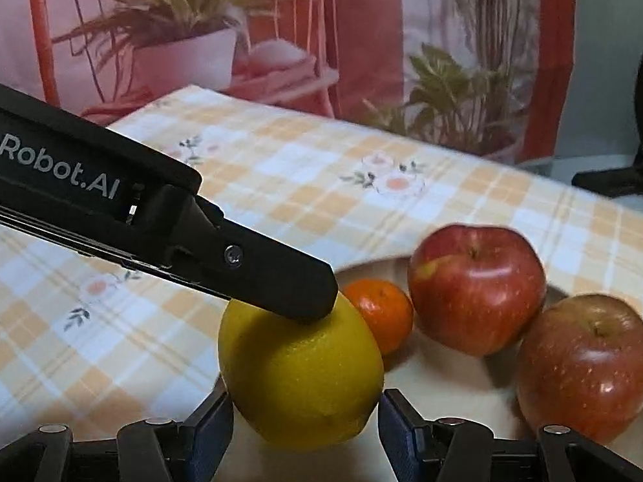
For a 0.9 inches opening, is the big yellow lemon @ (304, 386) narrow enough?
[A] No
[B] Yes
A
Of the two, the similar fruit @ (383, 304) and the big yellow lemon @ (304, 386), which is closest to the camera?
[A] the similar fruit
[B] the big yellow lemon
B
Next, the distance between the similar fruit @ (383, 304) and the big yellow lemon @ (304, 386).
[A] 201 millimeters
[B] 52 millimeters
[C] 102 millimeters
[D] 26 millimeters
C
